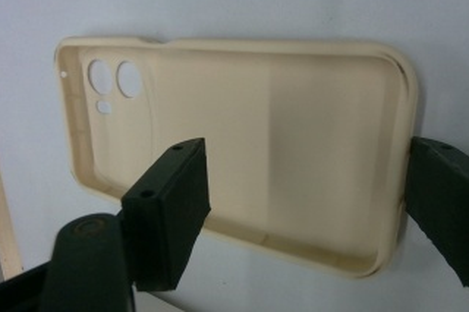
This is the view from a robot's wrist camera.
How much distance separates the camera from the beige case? about 11.7 cm
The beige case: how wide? about 8.3 cm
